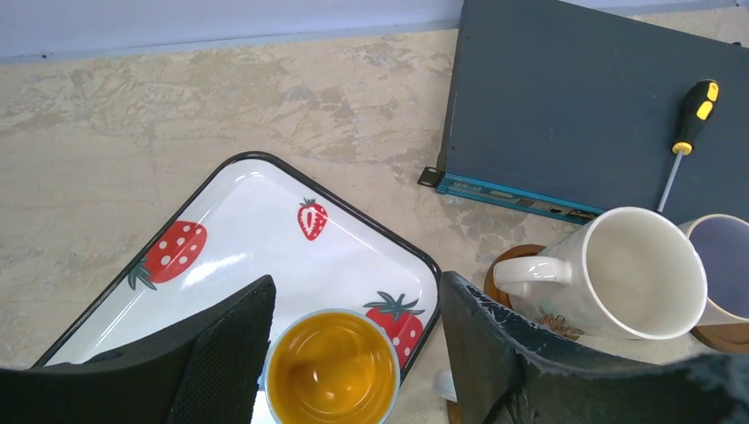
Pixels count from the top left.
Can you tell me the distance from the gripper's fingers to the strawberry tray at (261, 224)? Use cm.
~26.1 centimetres.
